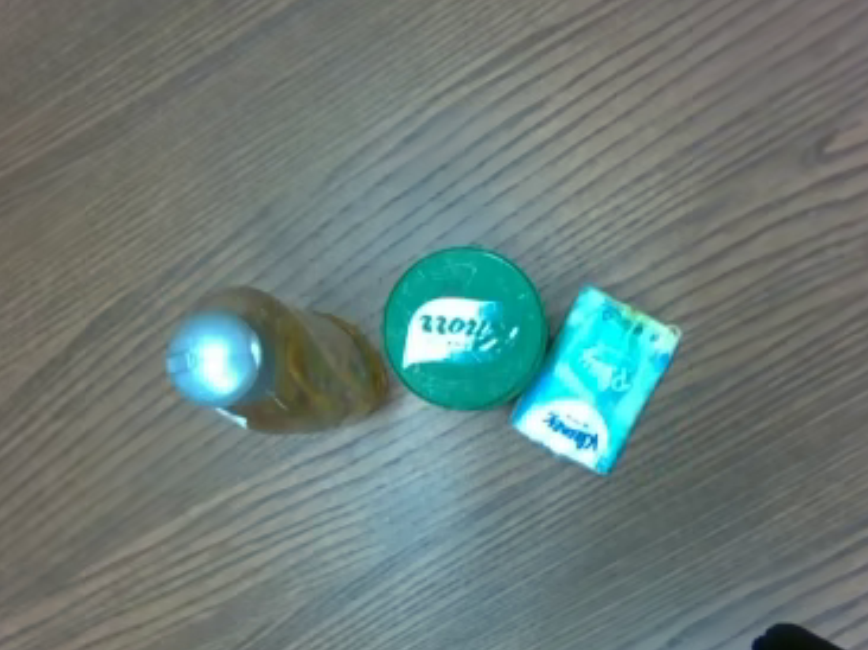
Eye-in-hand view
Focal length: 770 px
1. Scanning the image column by column from left to right, which do you reach first, the bottle near (271, 361) or the green-lidded jar?
the bottle
2. To get the green-lidded jar sliding toward the bottle near (271, 361), which side of it do I hit, right or left, camera view?
right
